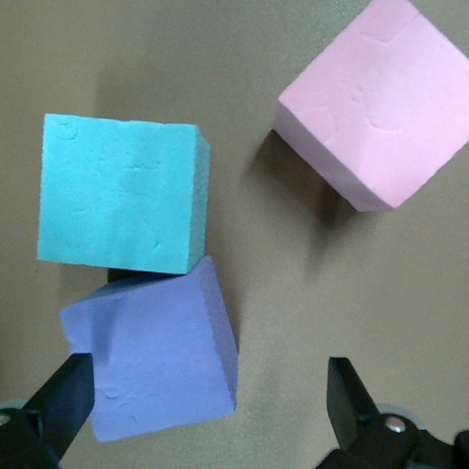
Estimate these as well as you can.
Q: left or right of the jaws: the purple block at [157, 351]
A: I'd say left.
